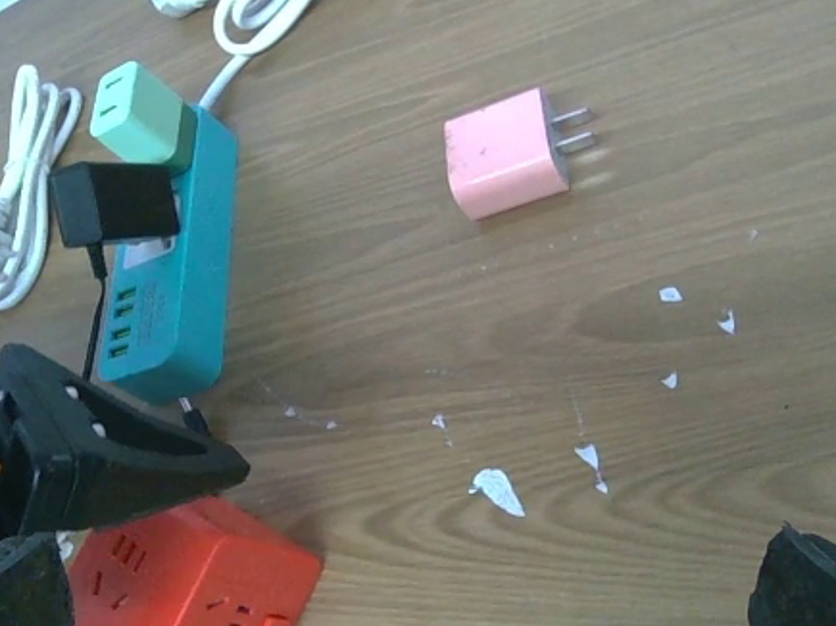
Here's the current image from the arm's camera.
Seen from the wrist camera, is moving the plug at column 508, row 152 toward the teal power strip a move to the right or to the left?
left
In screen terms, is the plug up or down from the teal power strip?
up
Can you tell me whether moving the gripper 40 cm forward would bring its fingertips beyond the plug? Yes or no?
yes
